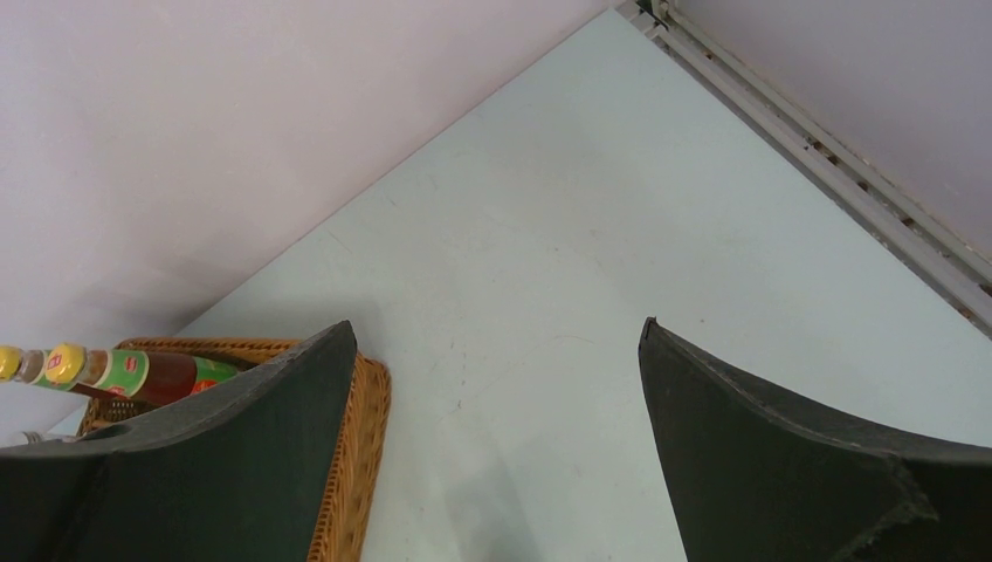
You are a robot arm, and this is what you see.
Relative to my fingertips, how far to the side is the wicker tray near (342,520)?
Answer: Looks like 13.0 cm to the left.
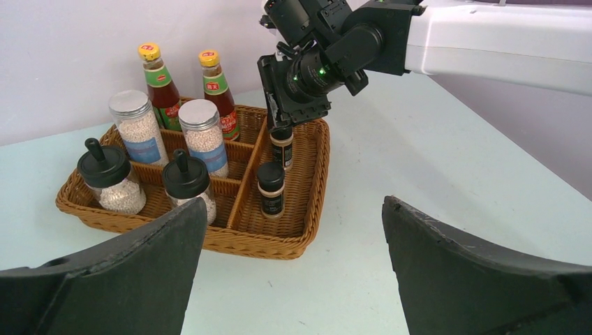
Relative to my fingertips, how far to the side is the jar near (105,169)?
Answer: Looks like 26.4 cm to the left.
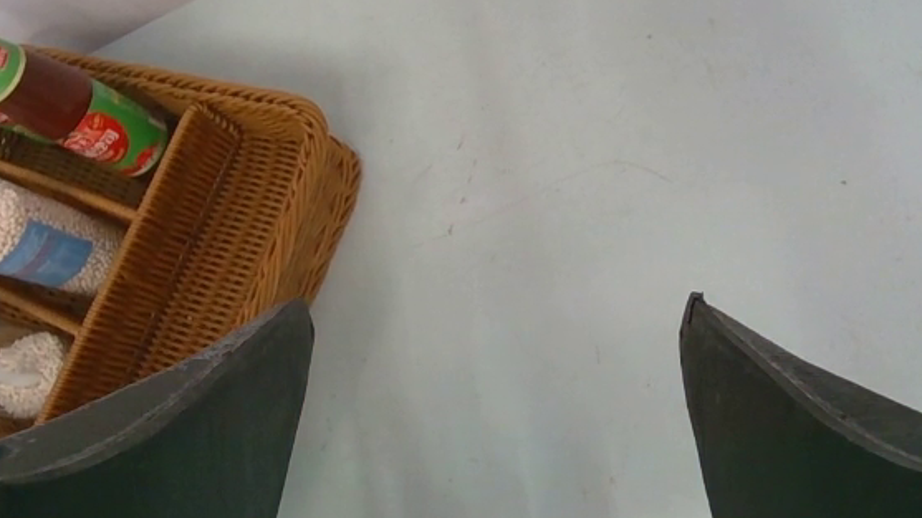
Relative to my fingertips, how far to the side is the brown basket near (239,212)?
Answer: Looks like 19.0 cm to the left.
